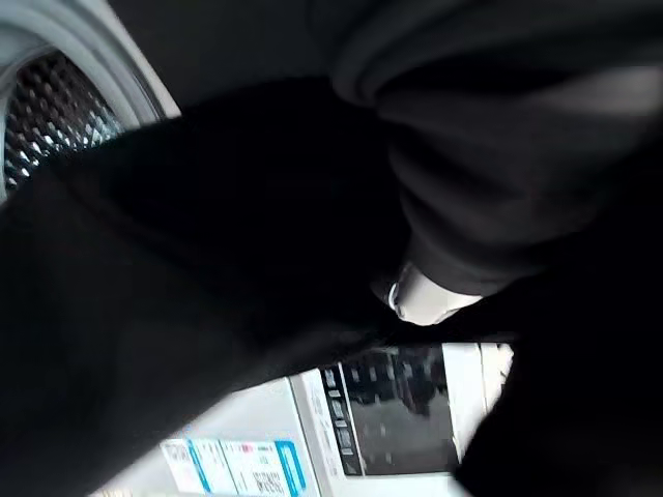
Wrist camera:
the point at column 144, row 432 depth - 9.8cm
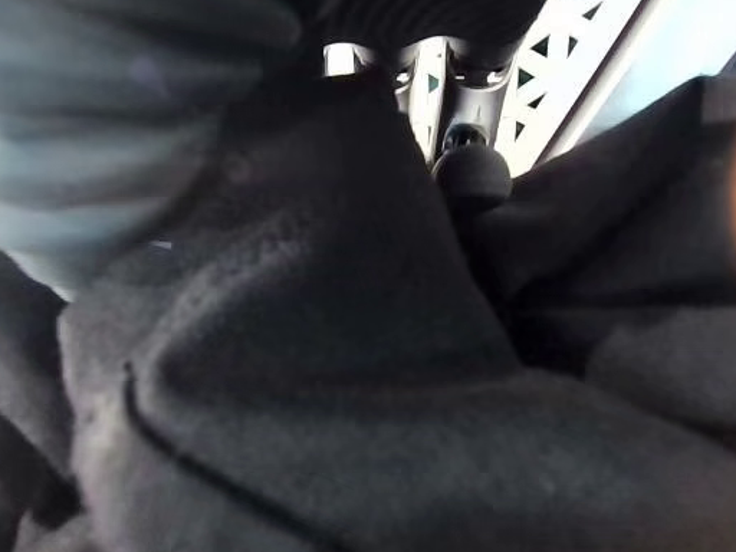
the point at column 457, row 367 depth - 7.6cm
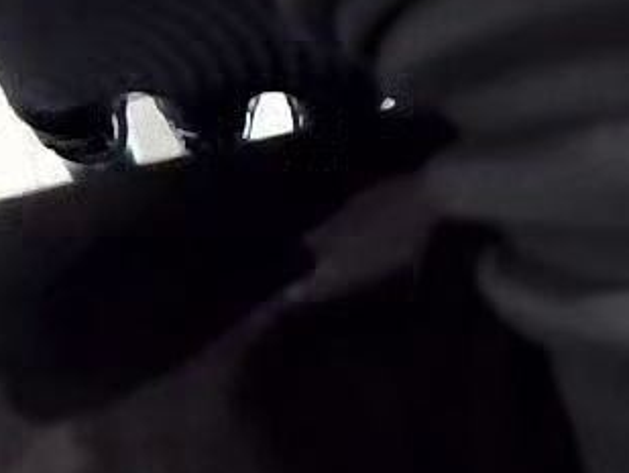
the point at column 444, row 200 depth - 6.3cm
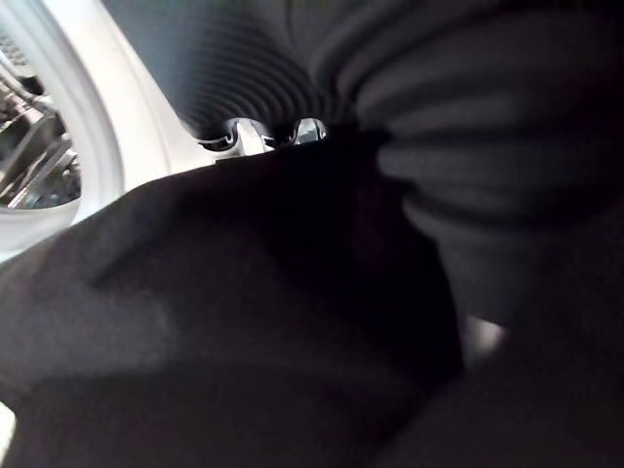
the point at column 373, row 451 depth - 6.8cm
